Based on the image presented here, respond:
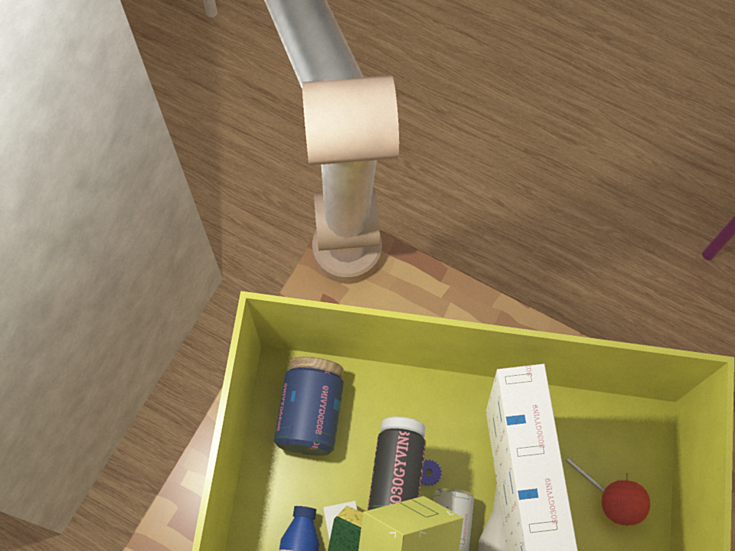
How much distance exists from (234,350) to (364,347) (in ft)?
0.727

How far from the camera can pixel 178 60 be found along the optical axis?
2520mm

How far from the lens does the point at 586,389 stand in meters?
1.447

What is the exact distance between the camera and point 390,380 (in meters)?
1.454

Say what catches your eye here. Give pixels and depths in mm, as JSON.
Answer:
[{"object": "jar", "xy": [310, 406], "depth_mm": 1358}, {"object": "gear", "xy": [434, 474], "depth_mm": 1402}]

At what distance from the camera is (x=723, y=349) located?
2.290 m

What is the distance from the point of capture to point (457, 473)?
4.632ft

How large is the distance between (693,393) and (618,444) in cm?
12.8

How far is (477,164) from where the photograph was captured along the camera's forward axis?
2434mm

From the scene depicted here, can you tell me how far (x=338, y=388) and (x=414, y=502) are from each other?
0.233 meters

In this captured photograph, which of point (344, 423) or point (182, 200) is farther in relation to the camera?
point (182, 200)

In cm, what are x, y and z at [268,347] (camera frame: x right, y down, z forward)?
(-14.0, 10.1, 146.9)

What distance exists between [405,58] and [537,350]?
4.515 ft

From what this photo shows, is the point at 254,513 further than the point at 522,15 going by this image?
No

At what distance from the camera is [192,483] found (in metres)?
1.407

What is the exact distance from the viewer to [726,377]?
4.076 feet

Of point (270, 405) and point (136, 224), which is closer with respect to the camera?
point (270, 405)

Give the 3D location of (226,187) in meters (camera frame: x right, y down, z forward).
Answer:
(-0.328, -0.205, 2.409)
